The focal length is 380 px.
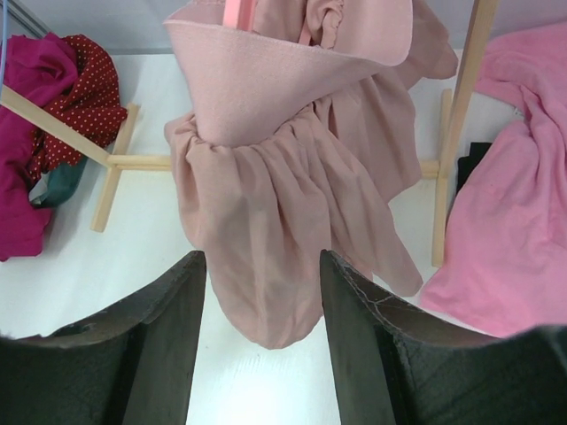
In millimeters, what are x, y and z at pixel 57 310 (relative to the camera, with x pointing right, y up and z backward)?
(-420, -182, -687)

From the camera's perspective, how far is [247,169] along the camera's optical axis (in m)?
0.201

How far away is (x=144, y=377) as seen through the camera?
0.073 meters

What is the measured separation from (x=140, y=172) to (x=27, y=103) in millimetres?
228

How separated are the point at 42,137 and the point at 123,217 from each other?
0.666ft

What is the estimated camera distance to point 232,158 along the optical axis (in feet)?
0.646

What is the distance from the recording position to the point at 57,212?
2.495 feet

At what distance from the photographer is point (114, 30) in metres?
0.813

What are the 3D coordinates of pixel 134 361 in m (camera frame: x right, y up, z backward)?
(-0.027, -0.027, -0.067)

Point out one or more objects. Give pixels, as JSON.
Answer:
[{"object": "hanger", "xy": [231, 11]}]

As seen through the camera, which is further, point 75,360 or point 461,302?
point 461,302

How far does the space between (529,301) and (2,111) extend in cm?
90.4

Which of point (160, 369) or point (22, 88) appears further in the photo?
point (22, 88)

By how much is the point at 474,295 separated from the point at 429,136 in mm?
244

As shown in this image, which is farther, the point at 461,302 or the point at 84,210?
the point at 84,210

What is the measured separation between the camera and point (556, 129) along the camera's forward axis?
501mm

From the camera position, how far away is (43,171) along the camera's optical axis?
2.208 feet

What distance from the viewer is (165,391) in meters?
0.087
